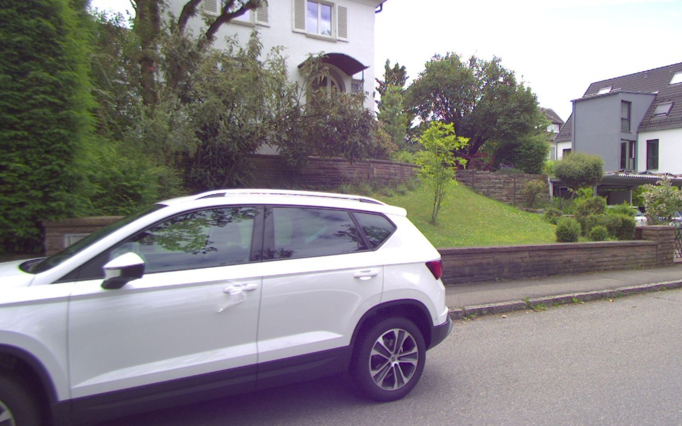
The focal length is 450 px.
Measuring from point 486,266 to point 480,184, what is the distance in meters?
7.99

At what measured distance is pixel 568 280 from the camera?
832cm

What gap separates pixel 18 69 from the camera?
551 cm

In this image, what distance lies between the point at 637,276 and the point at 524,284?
306cm

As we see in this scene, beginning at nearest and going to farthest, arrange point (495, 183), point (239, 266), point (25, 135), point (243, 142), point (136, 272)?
point (136, 272) → point (239, 266) → point (25, 135) → point (243, 142) → point (495, 183)

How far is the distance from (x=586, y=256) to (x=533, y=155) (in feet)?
26.3

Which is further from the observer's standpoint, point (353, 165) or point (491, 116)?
point (491, 116)

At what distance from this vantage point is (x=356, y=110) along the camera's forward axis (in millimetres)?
10576

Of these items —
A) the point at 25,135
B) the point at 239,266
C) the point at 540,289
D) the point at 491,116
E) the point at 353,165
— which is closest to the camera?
the point at 239,266

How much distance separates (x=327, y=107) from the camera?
11.2 metres

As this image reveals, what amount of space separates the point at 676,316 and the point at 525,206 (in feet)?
31.7

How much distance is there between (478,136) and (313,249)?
17497mm

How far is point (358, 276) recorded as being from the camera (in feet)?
11.3

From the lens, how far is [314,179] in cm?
1213

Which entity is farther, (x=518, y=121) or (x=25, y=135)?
(x=518, y=121)

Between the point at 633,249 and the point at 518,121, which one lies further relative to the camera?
the point at 518,121

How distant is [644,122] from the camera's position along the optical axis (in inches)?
1337

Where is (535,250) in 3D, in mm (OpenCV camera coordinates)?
(4078, 759, 9209)

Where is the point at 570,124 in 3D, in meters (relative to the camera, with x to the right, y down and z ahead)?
(19.22, -7.15, 36.41)

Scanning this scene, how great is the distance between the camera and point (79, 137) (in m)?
5.79

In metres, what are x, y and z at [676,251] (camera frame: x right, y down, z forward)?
(9.60, 1.06, 12.21)

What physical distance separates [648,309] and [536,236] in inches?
162

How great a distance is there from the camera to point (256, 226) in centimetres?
328
